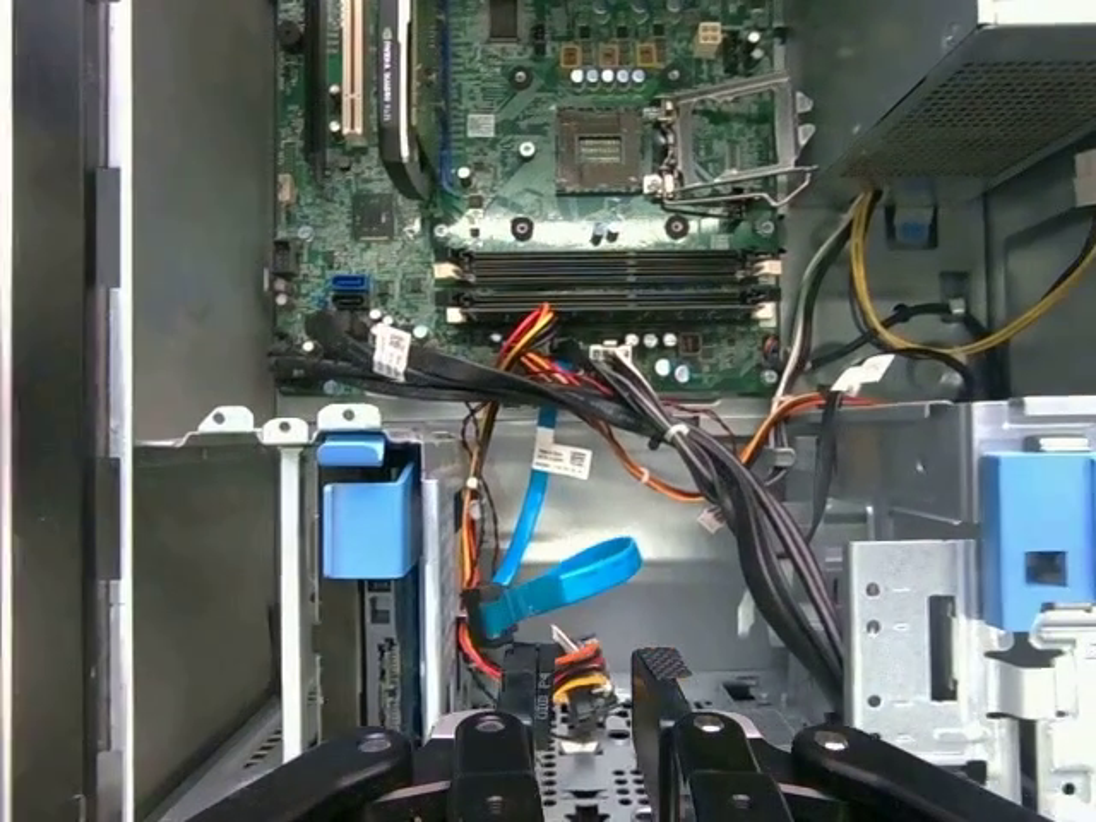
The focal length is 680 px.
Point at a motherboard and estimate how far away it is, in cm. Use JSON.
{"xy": [492, 158], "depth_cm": 33.0}
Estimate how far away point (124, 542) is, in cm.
17.6
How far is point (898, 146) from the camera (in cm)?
26.8
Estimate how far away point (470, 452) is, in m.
0.29
